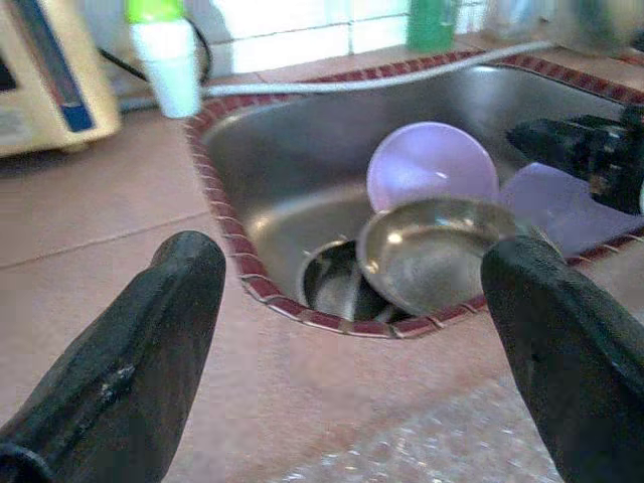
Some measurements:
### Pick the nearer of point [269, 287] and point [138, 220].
Point [269, 287] is closer to the camera.

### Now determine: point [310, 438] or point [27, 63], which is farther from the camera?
Point [27, 63], I'd say.

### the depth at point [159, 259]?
Point [159, 259] sits about 8.5 centimeters away.

